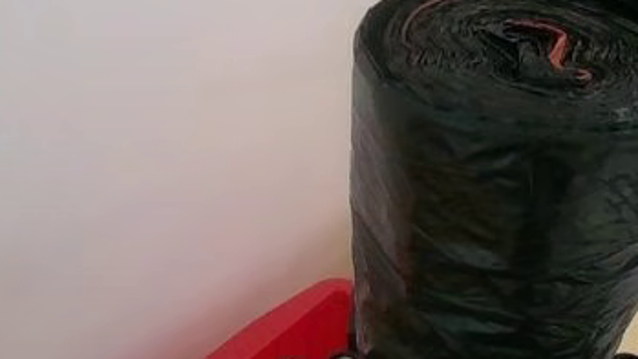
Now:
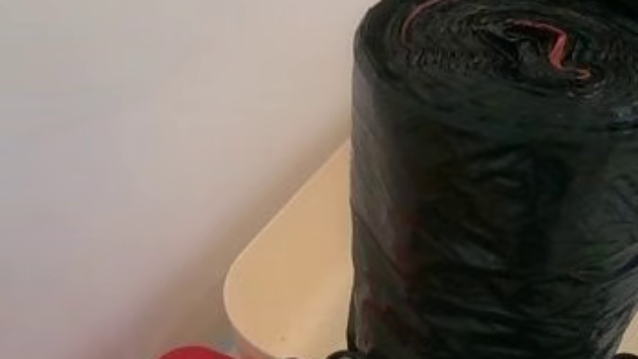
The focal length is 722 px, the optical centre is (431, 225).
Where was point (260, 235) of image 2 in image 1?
hidden
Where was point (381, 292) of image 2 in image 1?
on the gripper
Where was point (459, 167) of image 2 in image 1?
on the gripper
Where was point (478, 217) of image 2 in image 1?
on the gripper
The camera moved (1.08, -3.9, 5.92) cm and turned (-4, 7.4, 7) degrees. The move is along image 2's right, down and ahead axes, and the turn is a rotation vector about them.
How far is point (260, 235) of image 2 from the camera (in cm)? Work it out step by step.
Match in image 1: hidden, so can't triangulate
Estimated depth: about 34.0 cm
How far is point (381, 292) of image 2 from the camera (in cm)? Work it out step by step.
Match in image 1: it moves with the camera, so can't triangulate
Estimated depth: about 11.1 cm
